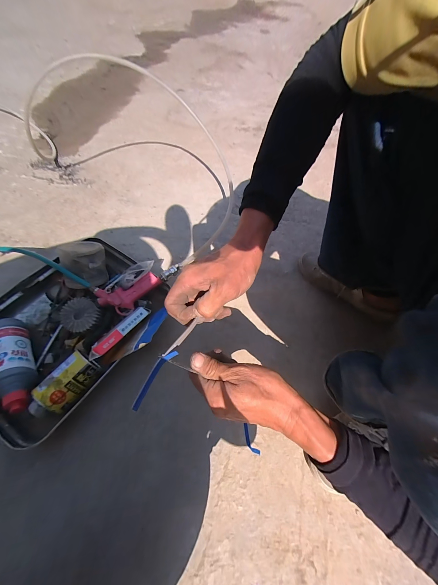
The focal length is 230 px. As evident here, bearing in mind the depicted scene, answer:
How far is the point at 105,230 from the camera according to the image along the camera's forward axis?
0.66 meters

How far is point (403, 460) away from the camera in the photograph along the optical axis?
12.2 centimetres

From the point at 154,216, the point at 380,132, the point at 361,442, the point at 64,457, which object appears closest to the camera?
the point at 361,442

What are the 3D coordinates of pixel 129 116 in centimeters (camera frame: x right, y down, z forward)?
(-42.9, -84.3, 108.5)

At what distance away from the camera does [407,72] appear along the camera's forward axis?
0.697ft

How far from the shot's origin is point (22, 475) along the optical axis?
0.37 m

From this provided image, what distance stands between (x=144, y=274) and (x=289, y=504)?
19.01 inches

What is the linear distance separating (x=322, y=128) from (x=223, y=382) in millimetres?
356

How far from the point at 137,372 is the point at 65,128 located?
3.843 ft

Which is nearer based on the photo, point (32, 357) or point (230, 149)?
point (32, 357)

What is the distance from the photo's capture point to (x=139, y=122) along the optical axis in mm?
1050

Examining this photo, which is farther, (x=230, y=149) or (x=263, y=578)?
(x=230, y=149)

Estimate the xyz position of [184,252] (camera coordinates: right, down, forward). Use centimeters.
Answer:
(-9.6, -11.2, 63.2)

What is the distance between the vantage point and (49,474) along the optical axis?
1.224 feet

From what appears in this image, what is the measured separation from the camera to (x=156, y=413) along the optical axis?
430 millimetres

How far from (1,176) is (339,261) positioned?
43.17 inches

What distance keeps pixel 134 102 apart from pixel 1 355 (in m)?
1.43

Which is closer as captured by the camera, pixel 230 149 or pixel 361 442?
pixel 361 442

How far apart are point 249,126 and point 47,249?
1061mm

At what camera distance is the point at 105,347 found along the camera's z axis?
39.7 cm

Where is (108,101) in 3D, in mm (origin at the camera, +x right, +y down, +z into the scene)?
(-595, -1024, 1216)

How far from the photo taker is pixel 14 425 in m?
0.37

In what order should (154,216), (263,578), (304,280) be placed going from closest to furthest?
(263,578) < (304,280) < (154,216)
